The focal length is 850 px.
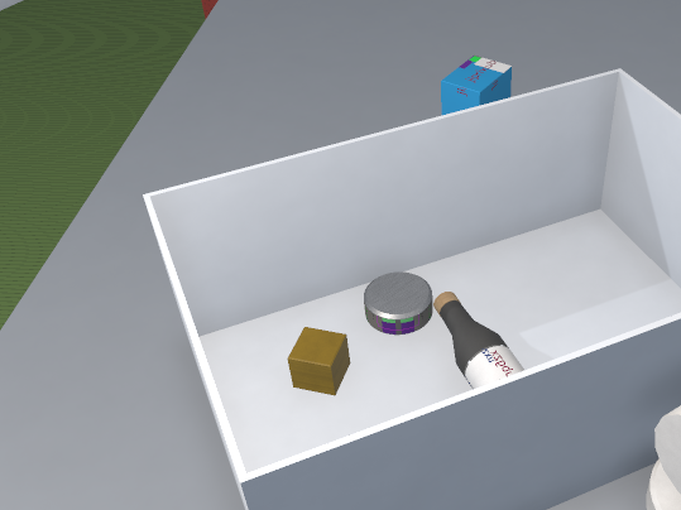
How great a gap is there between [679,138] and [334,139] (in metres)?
0.59

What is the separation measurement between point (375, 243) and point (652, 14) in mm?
923

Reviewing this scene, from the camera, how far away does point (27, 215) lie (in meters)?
2.74

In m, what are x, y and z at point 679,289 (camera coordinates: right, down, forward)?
(0.431, 0.044, 1.044)

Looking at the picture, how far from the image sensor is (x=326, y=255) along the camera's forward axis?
3.477 feet

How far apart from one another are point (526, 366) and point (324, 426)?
244 millimetres

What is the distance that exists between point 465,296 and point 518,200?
0.505 feet

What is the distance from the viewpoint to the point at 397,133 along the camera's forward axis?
986mm

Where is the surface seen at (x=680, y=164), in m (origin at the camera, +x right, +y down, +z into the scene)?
(0.402, -0.108, 0.975)

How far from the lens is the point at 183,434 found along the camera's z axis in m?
0.96

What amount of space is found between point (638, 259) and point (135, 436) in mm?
664

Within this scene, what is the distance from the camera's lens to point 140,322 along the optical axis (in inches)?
43.38

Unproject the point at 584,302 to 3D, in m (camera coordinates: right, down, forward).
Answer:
(0.307, 0.059, 1.044)

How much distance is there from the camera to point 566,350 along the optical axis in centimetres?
98.6

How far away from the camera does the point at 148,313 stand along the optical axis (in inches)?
43.83

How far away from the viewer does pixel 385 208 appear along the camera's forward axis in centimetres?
104.8

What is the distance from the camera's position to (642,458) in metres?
0.84
